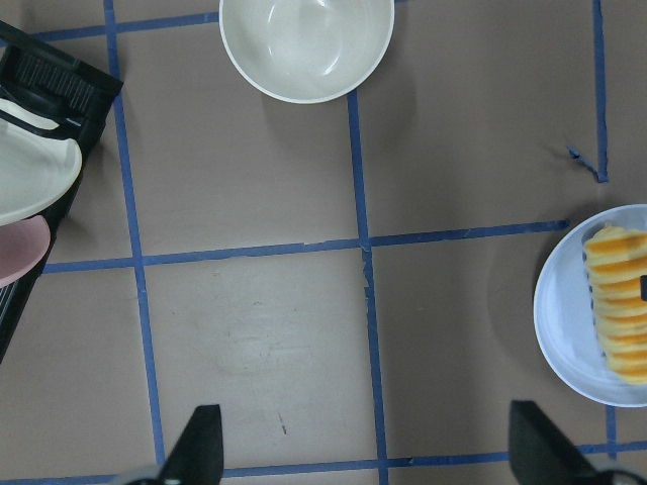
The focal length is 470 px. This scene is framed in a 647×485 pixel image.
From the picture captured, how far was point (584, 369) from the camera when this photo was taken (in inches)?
18.95

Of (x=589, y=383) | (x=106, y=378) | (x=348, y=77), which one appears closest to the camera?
(x=348, y=77)

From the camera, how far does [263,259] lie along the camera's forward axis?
1.612 feet

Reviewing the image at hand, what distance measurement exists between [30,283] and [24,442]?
0.595 ft

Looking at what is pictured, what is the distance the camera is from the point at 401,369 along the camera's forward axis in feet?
1.627

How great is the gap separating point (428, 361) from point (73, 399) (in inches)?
15.28

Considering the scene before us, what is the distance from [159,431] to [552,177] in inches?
19.48

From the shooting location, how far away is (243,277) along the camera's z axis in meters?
0.494

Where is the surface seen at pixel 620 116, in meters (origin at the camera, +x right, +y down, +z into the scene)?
(0.292, -0.127, 0.464)

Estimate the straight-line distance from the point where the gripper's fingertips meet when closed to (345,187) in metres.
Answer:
0.342

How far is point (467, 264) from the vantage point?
483mm

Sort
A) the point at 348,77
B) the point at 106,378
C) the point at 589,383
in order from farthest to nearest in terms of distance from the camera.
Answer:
the point at 106,378
the point at 589,383
the point at 348,77

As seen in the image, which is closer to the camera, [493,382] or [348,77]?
[348,77]

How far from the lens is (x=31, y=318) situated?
0.507 metres

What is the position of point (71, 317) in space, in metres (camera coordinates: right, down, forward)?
(-0.275, 0.079, 0.505)

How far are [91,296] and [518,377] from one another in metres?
0.461

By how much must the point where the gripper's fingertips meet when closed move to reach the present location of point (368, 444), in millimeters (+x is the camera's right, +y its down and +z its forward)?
(33, 158, 344)

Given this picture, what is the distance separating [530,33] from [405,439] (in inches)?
17.08

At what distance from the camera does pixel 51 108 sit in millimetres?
442

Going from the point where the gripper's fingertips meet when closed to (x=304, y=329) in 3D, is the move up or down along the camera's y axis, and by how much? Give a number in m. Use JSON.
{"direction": "down", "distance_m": 0.033}

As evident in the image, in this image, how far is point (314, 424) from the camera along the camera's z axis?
505 mm

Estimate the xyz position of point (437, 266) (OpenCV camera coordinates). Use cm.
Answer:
(11.5, 2.3, 48.5)

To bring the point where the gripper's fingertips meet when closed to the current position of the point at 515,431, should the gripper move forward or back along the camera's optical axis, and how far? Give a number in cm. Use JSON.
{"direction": "back", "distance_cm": 1.9}

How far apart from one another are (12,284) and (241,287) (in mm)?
236

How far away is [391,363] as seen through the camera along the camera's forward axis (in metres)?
0.496

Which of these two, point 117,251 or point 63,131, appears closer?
point 63,131
